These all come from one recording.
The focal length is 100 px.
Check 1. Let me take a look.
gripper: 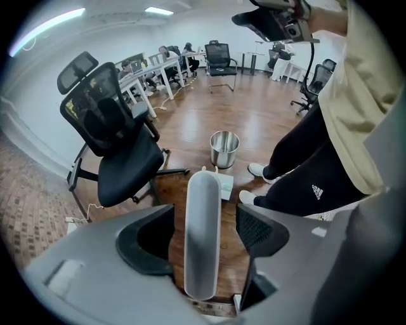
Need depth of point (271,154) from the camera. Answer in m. 0.97 m
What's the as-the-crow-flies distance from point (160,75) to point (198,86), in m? 2.12 m
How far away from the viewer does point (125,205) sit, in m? 0.82 m
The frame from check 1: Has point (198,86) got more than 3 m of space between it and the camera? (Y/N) N
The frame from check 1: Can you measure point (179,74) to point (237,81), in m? 1.53 m
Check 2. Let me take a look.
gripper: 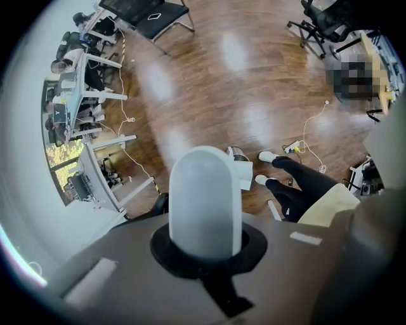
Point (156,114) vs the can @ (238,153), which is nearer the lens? the can @ (238,153)
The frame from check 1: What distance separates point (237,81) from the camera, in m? 2.12 m
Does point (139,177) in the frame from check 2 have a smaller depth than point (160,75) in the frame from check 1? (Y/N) Y
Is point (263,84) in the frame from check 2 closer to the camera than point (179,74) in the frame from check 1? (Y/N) Y
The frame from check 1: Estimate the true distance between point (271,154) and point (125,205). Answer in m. 1.73 m
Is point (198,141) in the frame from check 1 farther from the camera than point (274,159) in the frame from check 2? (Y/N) Y
